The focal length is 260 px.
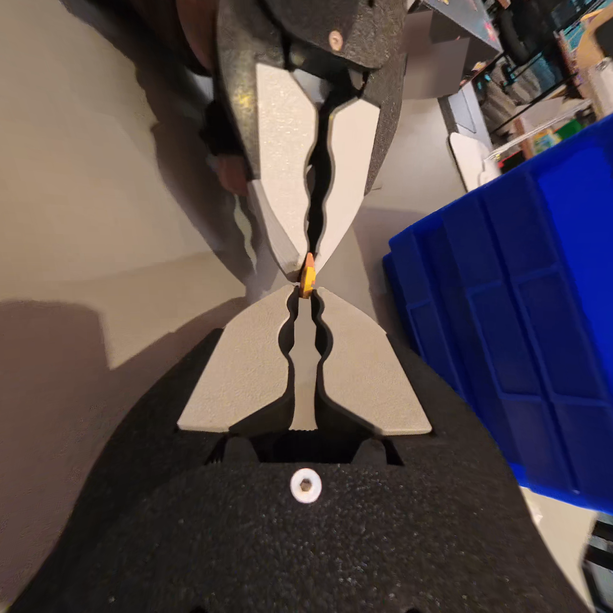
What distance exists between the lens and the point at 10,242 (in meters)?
0.121

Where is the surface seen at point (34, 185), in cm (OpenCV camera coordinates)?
(-13.8, -6.1, 13.0)

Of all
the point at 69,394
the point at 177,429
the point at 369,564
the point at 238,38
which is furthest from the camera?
the point at 69,394

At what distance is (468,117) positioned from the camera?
1.646ft

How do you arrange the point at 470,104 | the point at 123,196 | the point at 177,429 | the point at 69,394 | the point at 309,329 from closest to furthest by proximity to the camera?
the point at 177,429
the point at 69,394
the point at 123,196
the point at 309,329
the point at 470,104

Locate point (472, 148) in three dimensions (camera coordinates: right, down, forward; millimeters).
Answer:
(300, -285, 464)

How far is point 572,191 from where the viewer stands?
0.140m

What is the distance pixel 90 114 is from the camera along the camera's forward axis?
0.495ft

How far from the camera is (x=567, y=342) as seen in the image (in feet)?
0.481

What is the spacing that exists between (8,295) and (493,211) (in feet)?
0.874

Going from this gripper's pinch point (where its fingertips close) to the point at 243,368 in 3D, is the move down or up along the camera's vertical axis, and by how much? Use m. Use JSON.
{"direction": "down", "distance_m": 0.028}

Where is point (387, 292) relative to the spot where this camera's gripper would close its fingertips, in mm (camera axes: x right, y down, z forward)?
(82, -5, 115)

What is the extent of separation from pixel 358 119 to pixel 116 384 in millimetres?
177

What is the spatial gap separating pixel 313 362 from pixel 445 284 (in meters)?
0.123

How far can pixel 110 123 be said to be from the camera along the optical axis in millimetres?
156

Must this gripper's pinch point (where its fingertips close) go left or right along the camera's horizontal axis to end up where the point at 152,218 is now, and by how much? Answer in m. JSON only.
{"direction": "left", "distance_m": 0.093}

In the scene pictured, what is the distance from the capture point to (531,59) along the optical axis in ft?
9.756

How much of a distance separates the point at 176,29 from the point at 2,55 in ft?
0.303

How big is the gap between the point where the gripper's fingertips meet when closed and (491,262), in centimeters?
12.8

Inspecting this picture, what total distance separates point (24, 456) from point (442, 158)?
0.527m

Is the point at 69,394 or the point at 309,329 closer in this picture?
the point at 69,394

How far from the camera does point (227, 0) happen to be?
8.9 cm

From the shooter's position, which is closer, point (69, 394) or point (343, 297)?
point (69, 394)

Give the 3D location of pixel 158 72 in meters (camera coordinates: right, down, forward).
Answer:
(-0.103, -0.163, 0.180)

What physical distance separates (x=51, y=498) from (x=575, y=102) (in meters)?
5.057

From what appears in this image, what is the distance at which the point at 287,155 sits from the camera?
11.4cm

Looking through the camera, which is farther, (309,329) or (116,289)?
(309,329)
